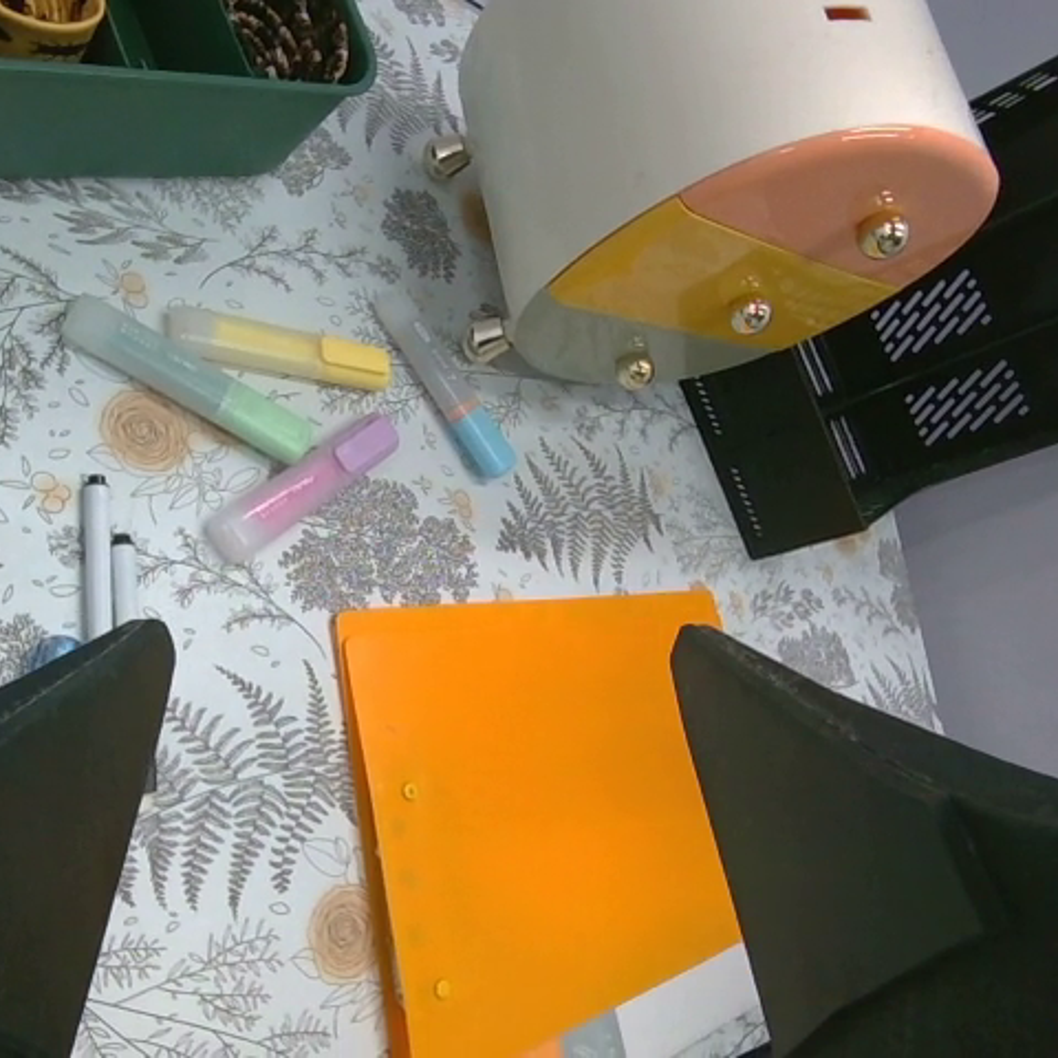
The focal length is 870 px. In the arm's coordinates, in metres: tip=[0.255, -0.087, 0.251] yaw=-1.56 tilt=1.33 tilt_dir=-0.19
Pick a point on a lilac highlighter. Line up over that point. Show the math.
Lilac highlighter: at (272, 508)
Where the gripper would land: (38, 768)
Gap right in the picture: about 0.077 m
Gap up in the picture: about 0.120 m
Picture right, in the arm's axes = (cos(yaw), sin(yaw)) = (cos(-1.56), sin(-1.56)) = (0.011, -1.000)
Picture up, in the arm's axes = (-sin(yaw), cos(yaw)) = (1.000, 0.011)
Move = gap right * picture right + gap up * picture up = 0.077 * (0.011, -1.000) + 0.120 * (1.000, 0.011) = (0.121, -0.076) m
Goal = tip + move = (0.255, -0.087) + (0.121, -0.076) = (0.376, -0.163) m
Distance to move = sqrt(0.121^2 + (-0.076)^2) = 0.143 m
Lined up before moving (within 0.02 m)? 0.143 >= 0.02, so no
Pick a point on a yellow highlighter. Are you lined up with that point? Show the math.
Yellow highlighter: at (228, 340)
Where the gripper would land: (38, 768)
Gap right in the picture: about 0.047 m
Gap up in the picture: about 0.197 m
Picture right, in the arm's axes = (cos(yaw), sin(yaw)) = (cos(-1.56), sin(-1.56)) = (0.011, -1.000)
Picture up, in the arm's axes = (-sin(yaw), cos(yaw)) = (1.000, 0.011)
Move = gap right * picture right + gap up * picture up = 0.047 * (0.011, -1.000) + 0.197 * (1.000, 0.011) = (0.198, -0.045) m
Goal = tip + move = (0.255, -0.087) + (0.198, -0.045) = (0.453, -0.132) m
Distance to move = sqrt(0.198^2 + (-0.045)^2) = 0.203 m
Lined up (within 0.02 m)? 0.203 >= 0.02, so no
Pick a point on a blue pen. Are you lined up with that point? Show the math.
Blue pen: at (477, 430)
Where the gripper would land: (38, 768)
Gap right in the picture: about 0.194 m
Gap up in the picture: about 0.196 m
Picture right, in the arm's axes = (cos(yaw), sin(yaw)) = (cos(-1.56), sin(-1.56)) = (0.011, -1.000)
Picture up, in the arm's axes = (-sin(yaw), cos(yaw)) = (1.000, 0.011)
Move = gap right * picture right + gap up * picture up = 0.194 * (0.011, -1.000) + 0.196 * (1.000, 0.011) = (0.198, -0.192) m
Goal = tip + move = (0.255, -0.087) + (0.198, -0.192) = (0.453, -0.279) m
Distance to move = sqrt(0.198^2 + (-0.192)^2) = 0.276 m
Lined up (within 0.02 m)? 0.276 >= 0.02, so no
